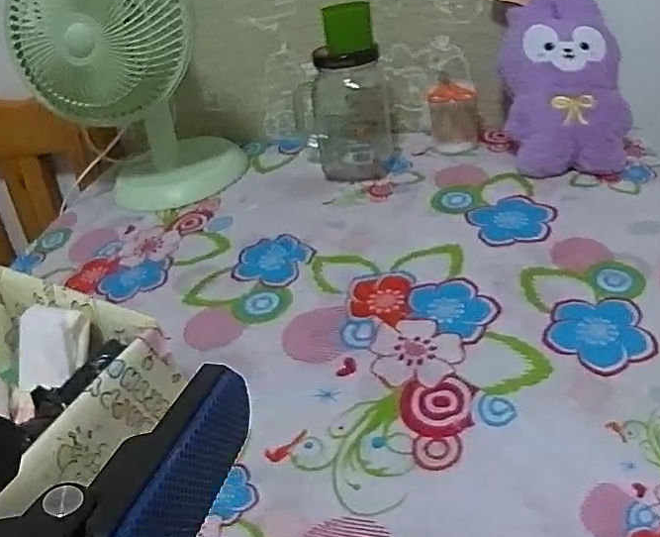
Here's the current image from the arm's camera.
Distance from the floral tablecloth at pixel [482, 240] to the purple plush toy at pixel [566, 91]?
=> 195 mm
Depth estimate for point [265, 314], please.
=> 482 mm
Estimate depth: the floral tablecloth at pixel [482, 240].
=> 522 mm
